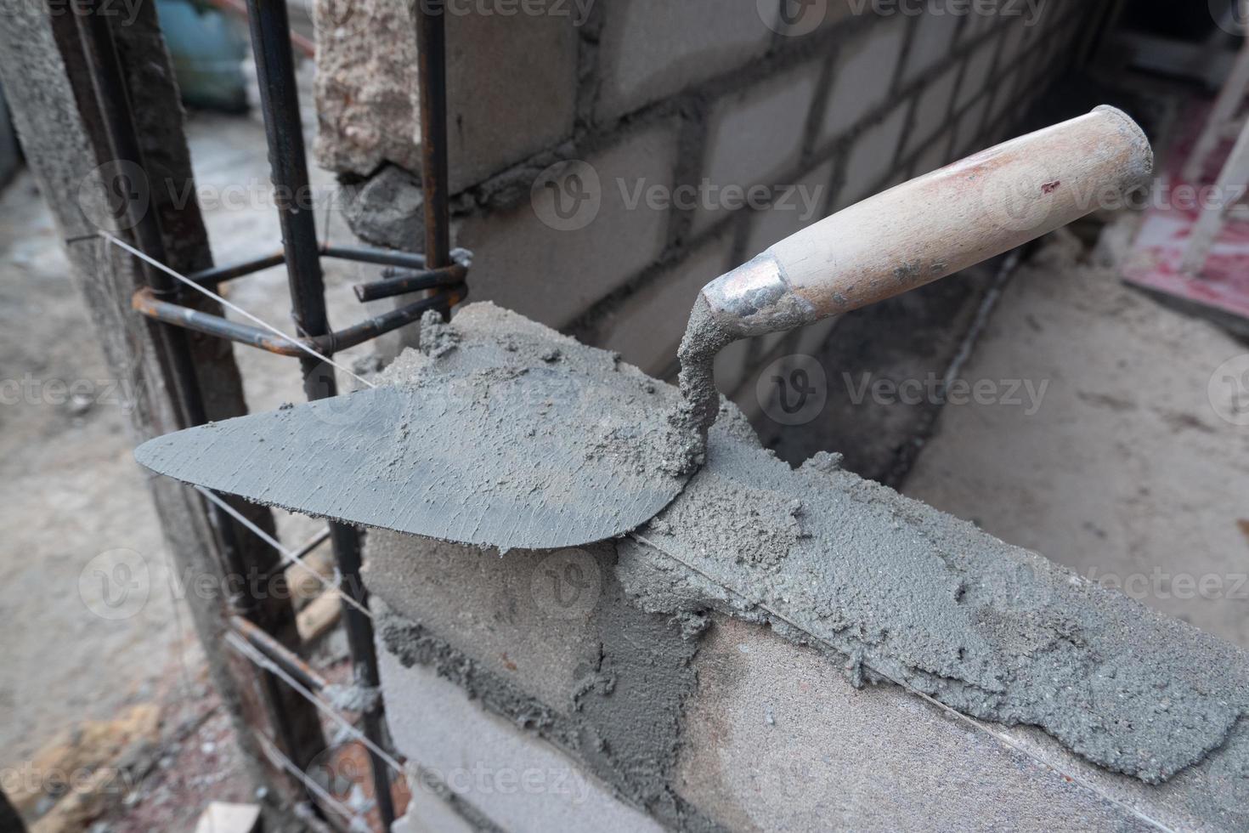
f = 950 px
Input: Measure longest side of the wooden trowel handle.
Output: Roughly 11.4 centimeters.
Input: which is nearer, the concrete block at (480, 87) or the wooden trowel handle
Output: Should be the wooden trowel handle.
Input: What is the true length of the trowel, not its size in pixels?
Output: That's around 30.4 centimeters.
